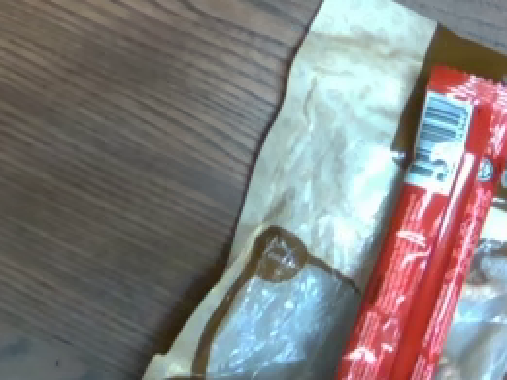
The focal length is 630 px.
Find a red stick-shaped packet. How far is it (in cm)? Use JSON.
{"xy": [474, 111], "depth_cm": 21.2}
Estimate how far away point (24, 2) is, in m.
0.259
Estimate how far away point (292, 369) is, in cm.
23.1
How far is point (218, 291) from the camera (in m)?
0.240
